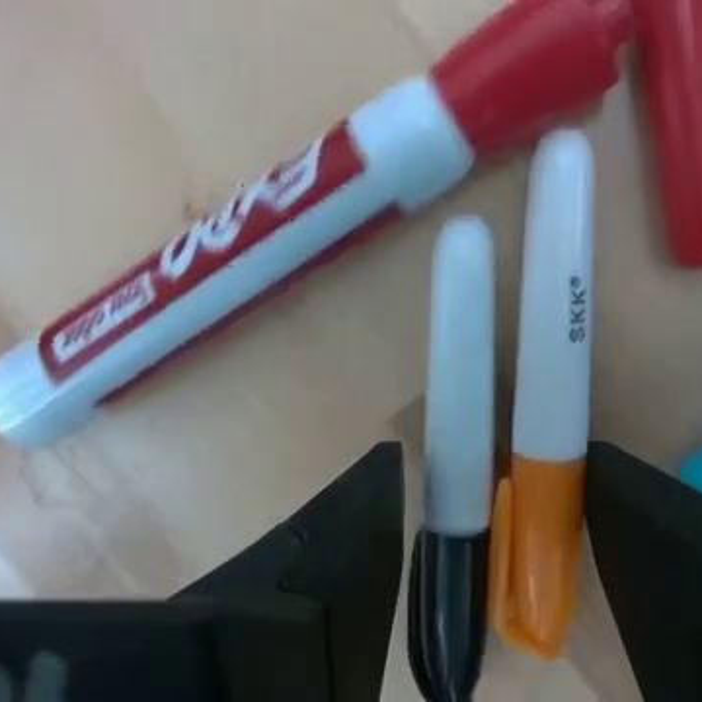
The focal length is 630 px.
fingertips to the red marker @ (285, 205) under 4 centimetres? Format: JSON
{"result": false}
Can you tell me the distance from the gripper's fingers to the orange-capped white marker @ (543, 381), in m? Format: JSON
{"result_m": 0.020}
